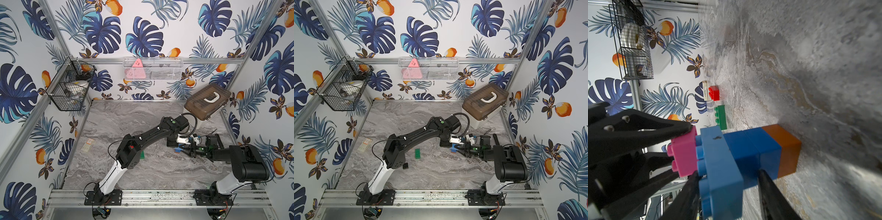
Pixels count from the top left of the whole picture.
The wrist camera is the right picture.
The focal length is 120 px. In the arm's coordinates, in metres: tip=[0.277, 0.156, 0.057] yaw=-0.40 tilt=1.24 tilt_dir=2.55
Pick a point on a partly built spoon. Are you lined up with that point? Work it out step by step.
Partly built spoon: pixel (752, 152)
Spot straight below the gripper: (791, 160)
Error right in the picture ≈ 0.004 m
Error up in the picture ≈ 0.021 m
Picture right, in the arm's axes = (cos(yaw), sin(yaw)) = (cos(-0.40), sin(-0.40)) = (0.921, -0.389)
Picture up, in the arm's axes = (-sin(yaw), cos(yaw)) = (0.389, 0.921)
Move = error right × picture right + error up × picture up = 0.004 × (0.921, -0.389) + 0.021 × (0.389, 0.921) = (0.012, 0.018) m
New position = tip + move = (0.277, 0.156) + (0.012, 0.018) = (0.289, 0.174) m
Length of the move = √(0.012² + 0.018²) = 0.022 m
Lined up (within 0.02 m)? 0.022 ≥ 0.02, so no
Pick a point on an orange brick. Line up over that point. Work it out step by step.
Orange brick: pixel (788, 150)
Spot straight below the gripper: (791, 160)
Error right in the picture ≈ 0.008 m, ignoring height (the point only appears left of the landing spot because of the viewpoint)
Error up in the picture ≈ 0.019 m
Picture right, in the arm's axes = (cos(yaw), sin(yaw)) = (cos(-0.40), sin(-0.40)) = (0.921, -0.389)
Picture up, in the arm's axes = (-sin(yaw), cos(yaw)) = (0.389, 0.921)
Move = error right × picture right + error up × picture up = 0.008 × (0.921, -0.389) + 0.019 × (0.389, 0.921) = (0.015, 0.014) m
New position = tip + move = (0.277, 0.156) + (0.015, 0.014) = (0.292, 0.170) m
Length of the move = √(0.015² + 0.014²) = 0.021 m
Lined up before the move (within 0.02 m)? 0.021 ≥ 0.02, so no
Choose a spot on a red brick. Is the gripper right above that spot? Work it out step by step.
Red brick: pixel (714, 93)
Spot straight below the gripper: (791, 160)
Error right in the picture ≈ -0.287 m
Error up in the picture ≈ 0.011 m
Picture right, in the arm's axes = (cos(yaw), sin(yaw)) = (cos(-0.40), sin(-0.40)) = (0.921, -0.389)
Picture up, in the arm's axes = (-sin(yaw), cos(yaw)) = (0.389, 0.921)
Move = error right × picture right + error up × picture up = -0.287 × (0.921, -0.389) + 0.011 × (0.389, 0.921) = (-0.260, 0.122) m
New position = tip + move = (0.277, 0.156) + (-0.260, 0.122) = (0.017, 0.278) m
Length of the move = √((-0.260)² + 0.122²) = 0.287 m
Lined up (within 0.02 m)? 0.287 ≥ 0.02, so no
